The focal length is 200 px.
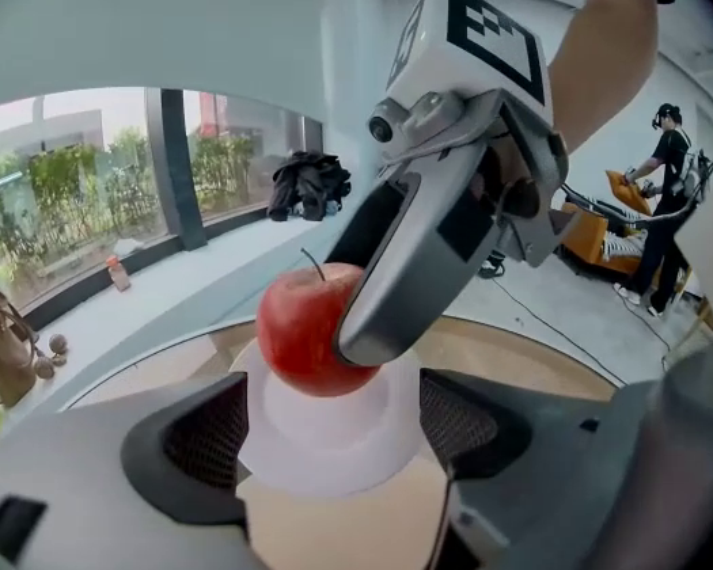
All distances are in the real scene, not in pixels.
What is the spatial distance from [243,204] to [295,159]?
380 millimetres

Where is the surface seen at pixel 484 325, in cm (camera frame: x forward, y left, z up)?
(22.4, -15.1, -4.8)

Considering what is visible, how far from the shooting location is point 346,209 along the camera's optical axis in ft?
3.841

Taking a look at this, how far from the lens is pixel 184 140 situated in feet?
1.401

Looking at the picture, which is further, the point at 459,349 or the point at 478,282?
the point at 478,282

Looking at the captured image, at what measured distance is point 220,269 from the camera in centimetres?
48.4

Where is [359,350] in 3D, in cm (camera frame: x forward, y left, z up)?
(10.0, -0.2, -3.3)

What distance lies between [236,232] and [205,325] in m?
0.475

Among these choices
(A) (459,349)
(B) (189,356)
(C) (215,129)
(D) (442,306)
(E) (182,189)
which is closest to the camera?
(D) (442,306)

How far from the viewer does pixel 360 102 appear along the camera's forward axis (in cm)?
104.0

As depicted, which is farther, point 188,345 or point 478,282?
point 478,282

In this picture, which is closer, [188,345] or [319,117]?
[188,345]

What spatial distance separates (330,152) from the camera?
1244mm

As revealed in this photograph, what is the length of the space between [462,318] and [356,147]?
1358mm

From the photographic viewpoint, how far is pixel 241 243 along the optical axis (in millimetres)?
648

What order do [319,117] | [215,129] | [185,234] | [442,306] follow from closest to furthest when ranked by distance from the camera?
[442,306] → [185,234] → [215,129] → [319,117]

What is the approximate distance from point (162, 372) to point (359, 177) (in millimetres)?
1427

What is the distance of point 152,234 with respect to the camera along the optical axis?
0.519 m

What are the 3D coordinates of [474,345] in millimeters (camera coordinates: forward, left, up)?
(223, -139, -71)

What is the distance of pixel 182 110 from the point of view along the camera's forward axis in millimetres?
379

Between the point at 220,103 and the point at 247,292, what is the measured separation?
2.820ft

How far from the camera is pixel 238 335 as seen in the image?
212 millimetres

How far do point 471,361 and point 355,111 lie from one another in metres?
1.484
